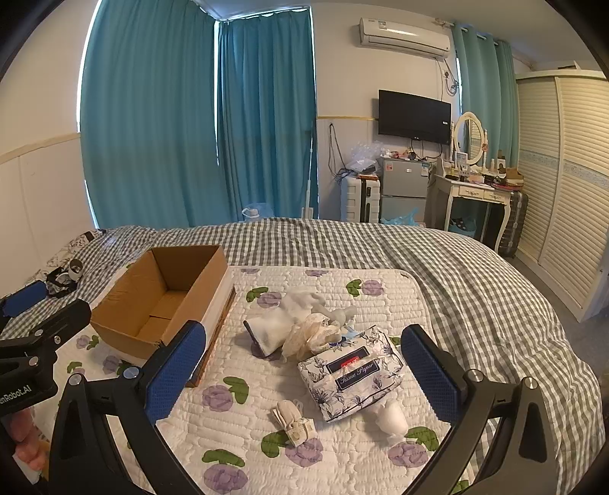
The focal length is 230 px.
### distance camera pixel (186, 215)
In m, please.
1.579 m

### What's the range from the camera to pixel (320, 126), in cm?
190.3 cm

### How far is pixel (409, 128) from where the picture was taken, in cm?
173.4 cm

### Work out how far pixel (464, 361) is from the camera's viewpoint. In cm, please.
26.6 cm

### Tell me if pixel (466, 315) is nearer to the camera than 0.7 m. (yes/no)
yes

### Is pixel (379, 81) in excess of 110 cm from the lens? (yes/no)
yes

